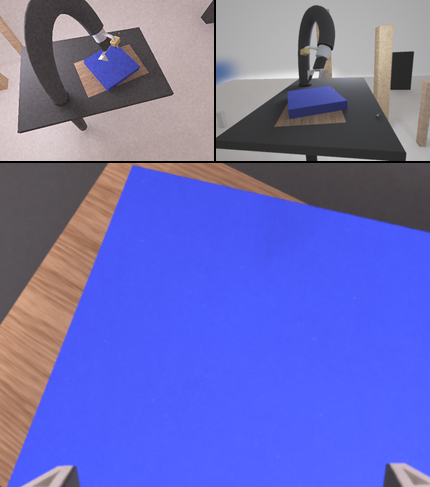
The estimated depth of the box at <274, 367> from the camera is 7.2 inches.
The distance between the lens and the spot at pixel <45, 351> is 10.0 inches.
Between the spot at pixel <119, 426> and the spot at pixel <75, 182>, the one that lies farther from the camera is the spot at pixel <75, 182>.
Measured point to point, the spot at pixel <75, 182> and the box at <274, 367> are 7.7 inches apart.
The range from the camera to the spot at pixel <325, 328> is 7.2 inches.
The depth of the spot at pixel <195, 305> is 7.8 inches.
